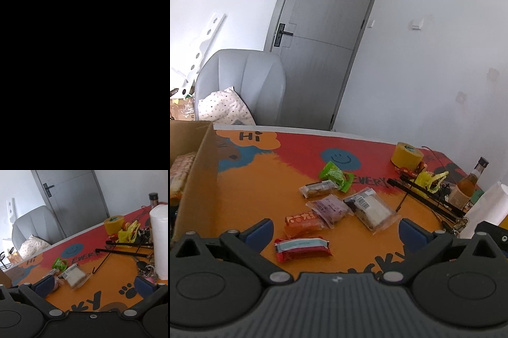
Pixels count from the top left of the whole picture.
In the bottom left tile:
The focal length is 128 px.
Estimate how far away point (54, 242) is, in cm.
106.6
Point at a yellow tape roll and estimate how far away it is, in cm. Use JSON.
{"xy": [113, 223], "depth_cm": 43.4}
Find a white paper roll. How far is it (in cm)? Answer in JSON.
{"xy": [166, 240], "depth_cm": 18.5}
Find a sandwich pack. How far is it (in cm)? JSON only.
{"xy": [75, 274], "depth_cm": 31.9}
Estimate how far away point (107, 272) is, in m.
0.319
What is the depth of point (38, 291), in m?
0.098
